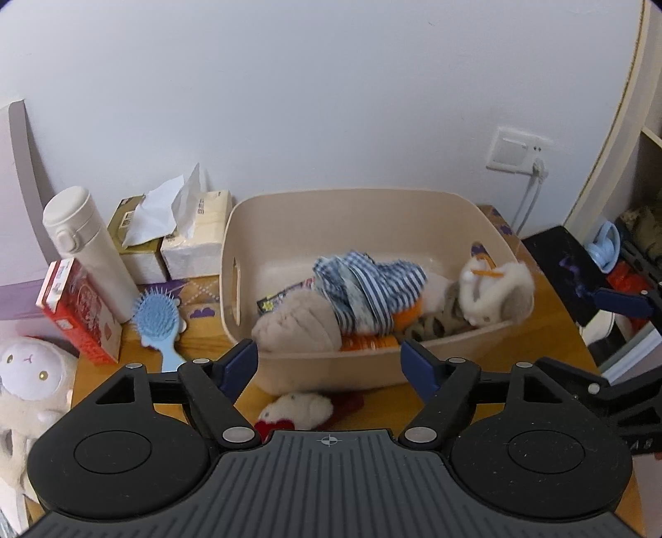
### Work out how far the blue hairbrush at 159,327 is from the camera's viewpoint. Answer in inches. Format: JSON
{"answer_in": 12}

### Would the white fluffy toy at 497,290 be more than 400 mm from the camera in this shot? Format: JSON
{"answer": false}

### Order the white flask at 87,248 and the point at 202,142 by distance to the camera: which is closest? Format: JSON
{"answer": "white flask at 87,248"}

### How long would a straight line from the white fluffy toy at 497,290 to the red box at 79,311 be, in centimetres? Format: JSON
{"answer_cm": 40}

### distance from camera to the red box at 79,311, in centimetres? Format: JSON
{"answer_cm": 23}

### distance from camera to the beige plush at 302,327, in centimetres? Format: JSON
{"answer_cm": 25}

